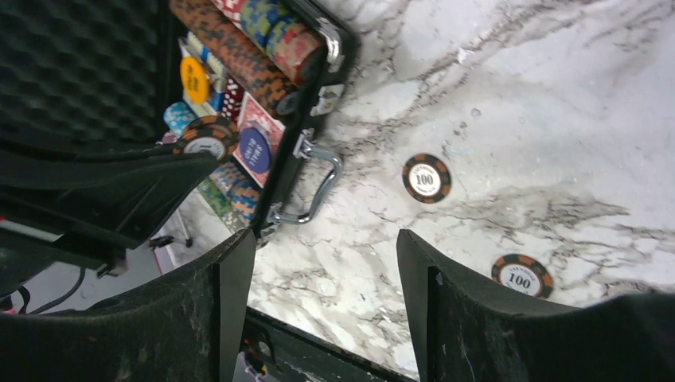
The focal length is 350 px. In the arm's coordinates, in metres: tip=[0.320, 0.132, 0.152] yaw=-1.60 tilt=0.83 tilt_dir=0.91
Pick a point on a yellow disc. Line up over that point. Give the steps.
Yellow disc: pixel (193, 73)
Going straight down, the gripper lands at: (462, 158)
Offset right in the image ≈ -0.278 m
Offset up in the image ≈ 0.046 m
Image right, in the arm's axes = (cos(yaw), sin(yaw)) = (cos(-1.60), sin(-1.60)) = (-0.029, -1.000)
Image up, in the arm's axes = (-sin(yaw), cos(yaw)) = (1.000, -0.029)
Move = offset right * image right + offset up * image up = -0.278 * (-0.029, -1.000) + 0.046 * (1.000, -0.029) = (0.054, 0.277) m
Goal = tip + move = (0.320, 0.132) + (0.054, 0.277) = (0.374, 0.409) m
Length of the move = sqrt(0.054^2 + 0.277^2) = 0.282 m
Already lined up (within 0.02 m)? 0.282 >= 0.02, so no
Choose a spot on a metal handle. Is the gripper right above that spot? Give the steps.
Metal handle: pixel (308, 150)
Going straight down, the gripper lands at: (462, 158)
Offset right in the image ≈ -0.124 m
Offset up in the image ≈ -0.012 m, ignoring height (the point only appears above the landing spot because of the viewpoint)
Image right, in the arm's axes = (cos(yaw), sin(yaw)) = (cos(-1.60), sin(-1.60)) = (-0.029, -1.000)
Image up, in the arm's axes = (-sin(yaw), cos(yaw)) = (1.000, -0.029)
Move = offset right * image right + offset up * image up = -0.124 * (-0.029, -1.000) + (-0.012) * (1.000, -0.029) = (-0.008, 0.124) m
Goal = tip + move = (0.320, 0.132) + (-0.008, 0.124) = (0.312, 0.256) m
Length of the move = sqrt((-0.008)^2 + 0.124^2) = 0.124 m
Lined up (within 0.02 m)? 0.124 >= 0.02, so no
